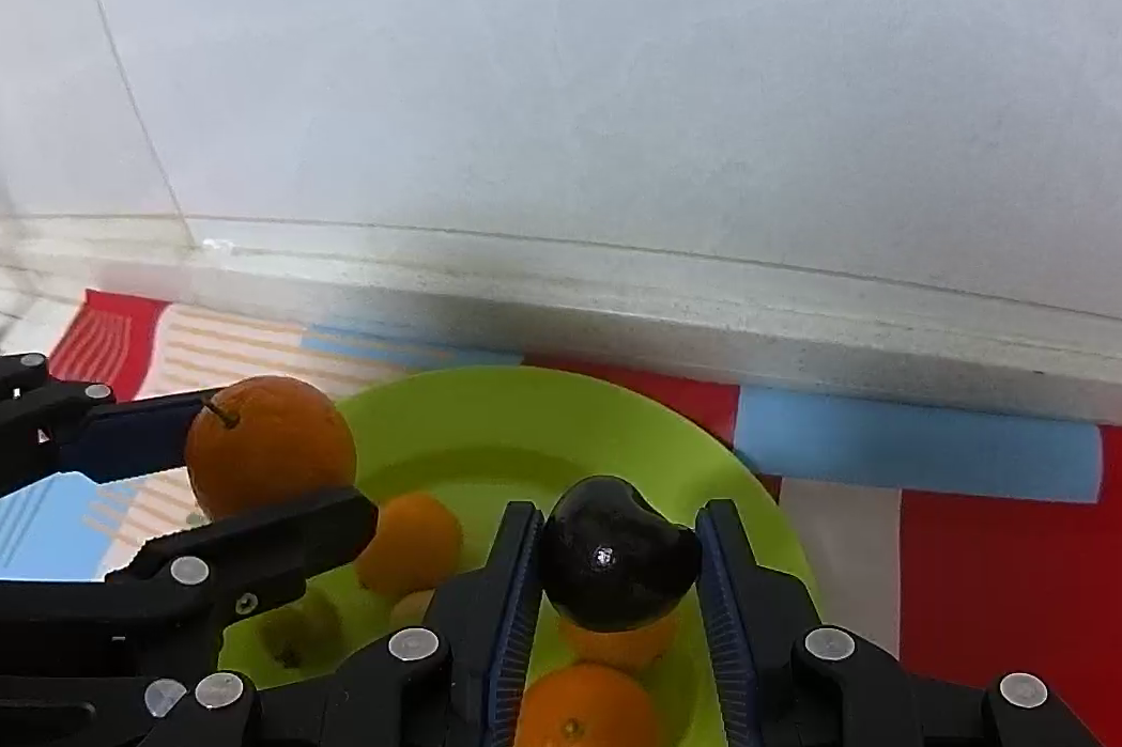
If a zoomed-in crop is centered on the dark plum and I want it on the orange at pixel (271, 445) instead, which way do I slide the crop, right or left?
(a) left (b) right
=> a
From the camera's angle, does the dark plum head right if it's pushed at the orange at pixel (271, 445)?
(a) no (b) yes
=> a
